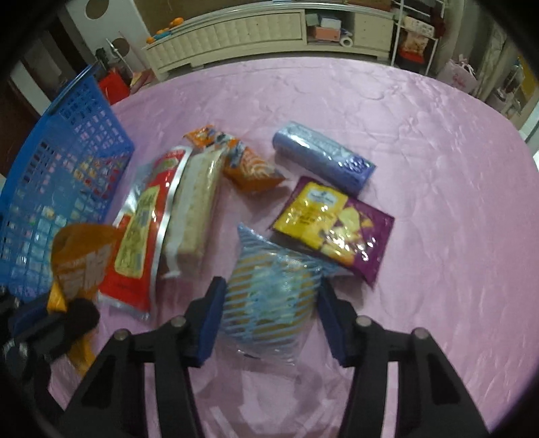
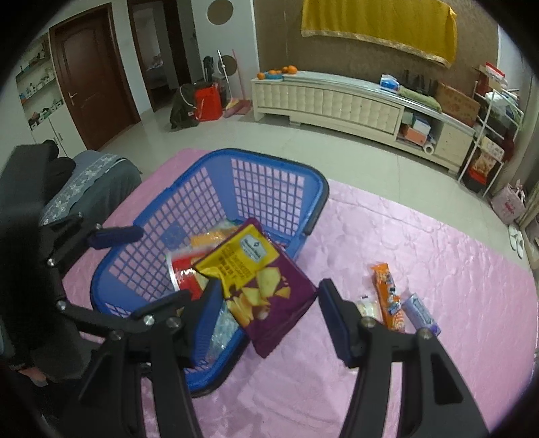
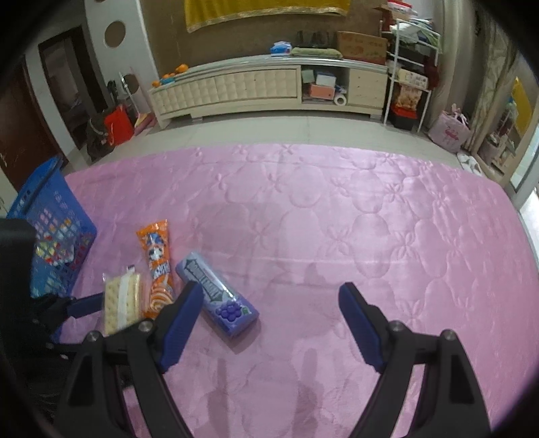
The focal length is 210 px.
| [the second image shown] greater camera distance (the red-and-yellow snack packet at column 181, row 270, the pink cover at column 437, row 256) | the pink cover |
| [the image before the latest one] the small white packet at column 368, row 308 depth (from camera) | 9 inches |
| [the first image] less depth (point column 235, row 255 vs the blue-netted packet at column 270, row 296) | the blue-netted packet at column 270, row 296 |
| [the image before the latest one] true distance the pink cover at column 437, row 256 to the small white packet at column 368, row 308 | 7 inches |
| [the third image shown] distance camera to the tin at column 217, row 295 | 6 inches |
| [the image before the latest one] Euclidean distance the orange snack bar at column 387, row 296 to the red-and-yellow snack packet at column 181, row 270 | 10 inches |
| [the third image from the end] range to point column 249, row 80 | 8 inches |
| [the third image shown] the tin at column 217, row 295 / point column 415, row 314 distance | 7 inches |
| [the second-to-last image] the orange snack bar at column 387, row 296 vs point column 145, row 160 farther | point column 145, row 160 |
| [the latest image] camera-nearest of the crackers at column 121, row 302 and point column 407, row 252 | the crackers at column 121, row 302 |
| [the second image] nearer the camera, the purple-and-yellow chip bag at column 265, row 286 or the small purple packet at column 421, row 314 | the purple-and-yellow chip bag |
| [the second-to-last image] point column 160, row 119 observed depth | 79 inches |
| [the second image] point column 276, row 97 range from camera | 53 inches |
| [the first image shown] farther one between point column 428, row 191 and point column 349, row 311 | point column 428, row 191 |
